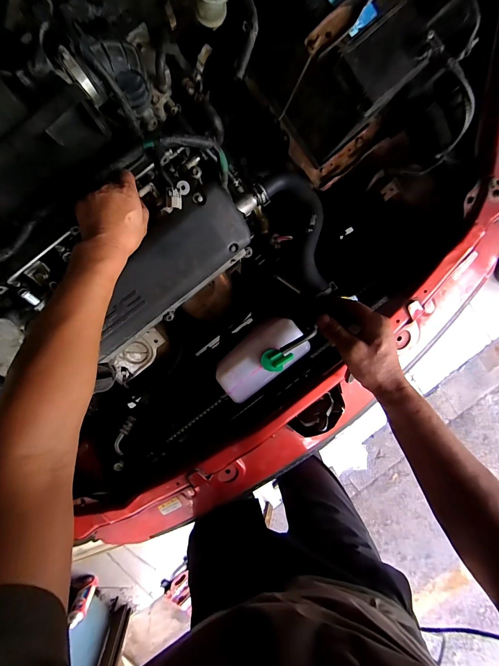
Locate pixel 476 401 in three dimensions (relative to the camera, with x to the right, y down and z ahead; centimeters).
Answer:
(118.0, 35.4, 161.6)

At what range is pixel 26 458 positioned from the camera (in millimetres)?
226

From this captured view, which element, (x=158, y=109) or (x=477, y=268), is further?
(x=477, y=268)

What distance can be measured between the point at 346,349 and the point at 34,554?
352 millimetres

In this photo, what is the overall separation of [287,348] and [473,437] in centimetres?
166.3

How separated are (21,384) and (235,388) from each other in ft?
1.120

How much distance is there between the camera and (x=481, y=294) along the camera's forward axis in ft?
4.916

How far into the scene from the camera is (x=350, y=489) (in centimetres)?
150.3

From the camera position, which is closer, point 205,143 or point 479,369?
point 205,143

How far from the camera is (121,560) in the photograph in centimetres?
136.9

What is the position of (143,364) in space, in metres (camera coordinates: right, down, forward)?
(-0.231, 0.064, 0.604)

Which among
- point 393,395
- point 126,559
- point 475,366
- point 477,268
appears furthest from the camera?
point 475,366

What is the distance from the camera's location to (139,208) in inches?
15.24

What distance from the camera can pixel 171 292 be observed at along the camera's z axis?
469 mm

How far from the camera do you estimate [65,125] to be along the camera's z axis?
377 mm

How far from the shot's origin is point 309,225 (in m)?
0.572

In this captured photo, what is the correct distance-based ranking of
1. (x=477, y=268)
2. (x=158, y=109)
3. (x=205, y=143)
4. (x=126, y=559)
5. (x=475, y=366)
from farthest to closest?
(x=475, y=366) > (x=126, y=559) > (x=477, y=268) > (x=158, y=109) > (x=205, y=143)

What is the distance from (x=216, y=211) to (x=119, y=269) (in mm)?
178

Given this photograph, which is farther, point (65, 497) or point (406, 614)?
point (406, 614)

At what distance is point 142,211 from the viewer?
394mm

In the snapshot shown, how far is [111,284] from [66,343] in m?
0.095

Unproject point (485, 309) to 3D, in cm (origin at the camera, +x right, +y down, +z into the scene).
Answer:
(117.3, -12.4, 153.1)

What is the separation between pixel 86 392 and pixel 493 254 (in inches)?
27.57
